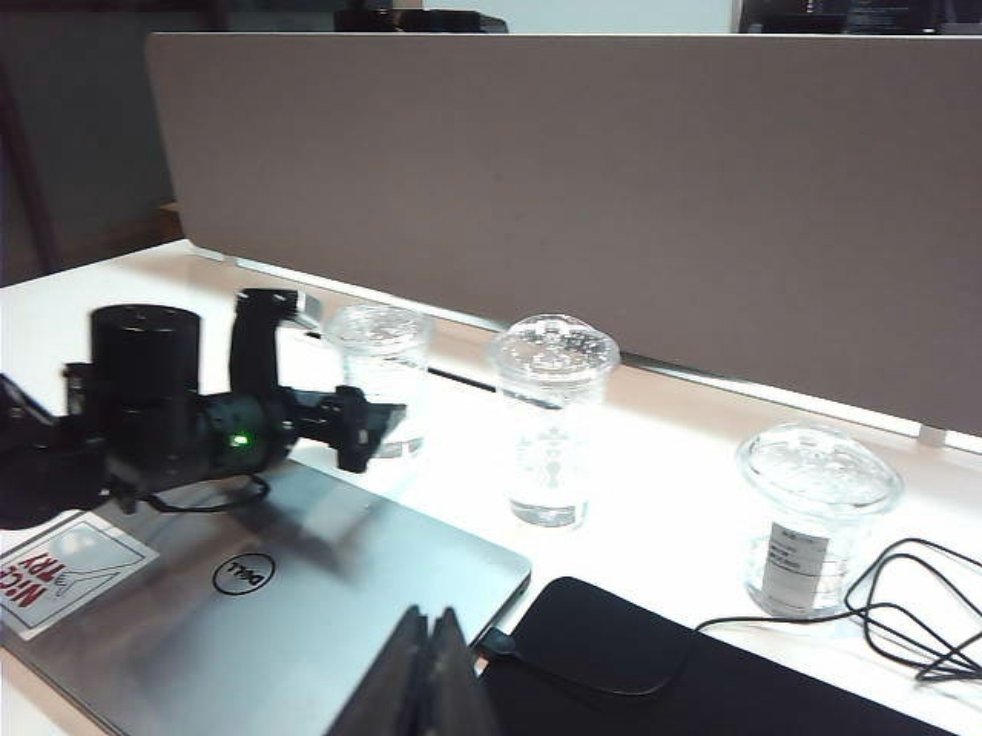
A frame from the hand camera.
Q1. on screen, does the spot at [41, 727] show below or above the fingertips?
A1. below

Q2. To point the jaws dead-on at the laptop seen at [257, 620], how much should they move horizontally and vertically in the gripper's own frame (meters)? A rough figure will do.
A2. 0.15 m left, 0.29 m down

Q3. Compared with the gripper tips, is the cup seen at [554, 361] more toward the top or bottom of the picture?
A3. top

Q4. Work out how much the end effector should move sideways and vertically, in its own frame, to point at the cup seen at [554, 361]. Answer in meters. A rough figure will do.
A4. 0.04 m right, 0.17 m down

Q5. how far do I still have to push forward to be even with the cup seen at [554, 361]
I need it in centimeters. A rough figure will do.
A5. 35 cm

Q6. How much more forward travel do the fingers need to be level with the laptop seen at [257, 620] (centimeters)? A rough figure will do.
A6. 23 cm

